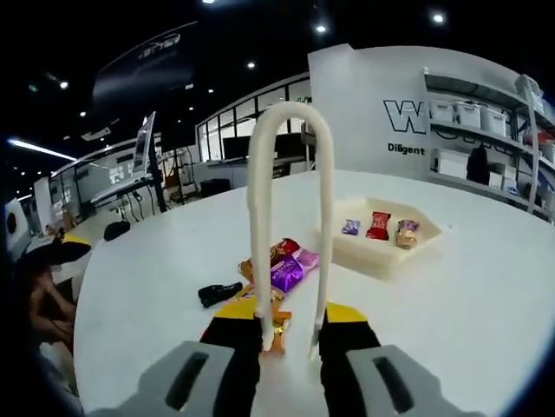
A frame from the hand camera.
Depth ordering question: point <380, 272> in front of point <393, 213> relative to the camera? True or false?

true

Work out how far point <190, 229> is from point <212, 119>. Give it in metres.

Straight line: 5.757 meters.

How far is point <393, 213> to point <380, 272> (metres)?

Close to 0.172 meters.

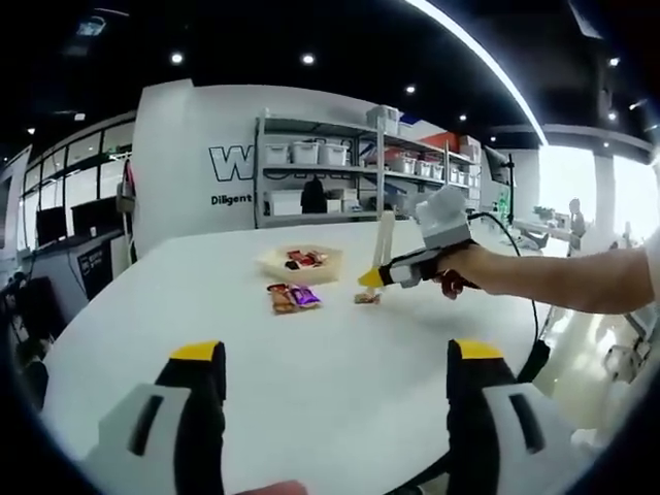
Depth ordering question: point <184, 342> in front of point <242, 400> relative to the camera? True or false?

false

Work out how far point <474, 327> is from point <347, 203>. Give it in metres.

Straight line: 2.546 meters.

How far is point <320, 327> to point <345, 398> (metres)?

Close to 0.127 meters.

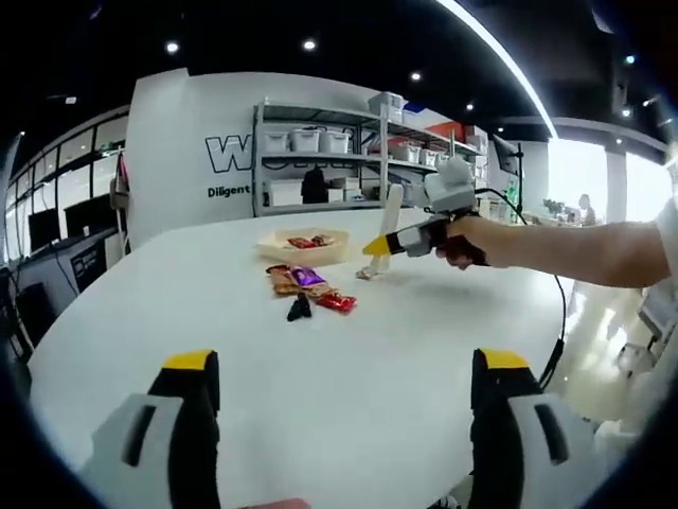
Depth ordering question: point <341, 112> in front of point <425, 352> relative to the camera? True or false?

false

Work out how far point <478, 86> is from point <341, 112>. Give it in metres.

Straight line: 2.694 meters.

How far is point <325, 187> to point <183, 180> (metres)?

Close to 1.710 meters.

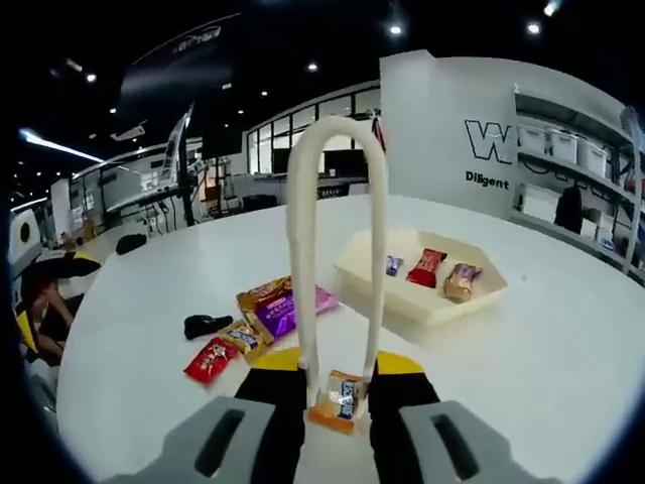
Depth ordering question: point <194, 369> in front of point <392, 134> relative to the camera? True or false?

true

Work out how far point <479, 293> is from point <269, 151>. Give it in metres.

Straight line: 5.623 meters.

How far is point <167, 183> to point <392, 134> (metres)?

Close to 2.510 meters.

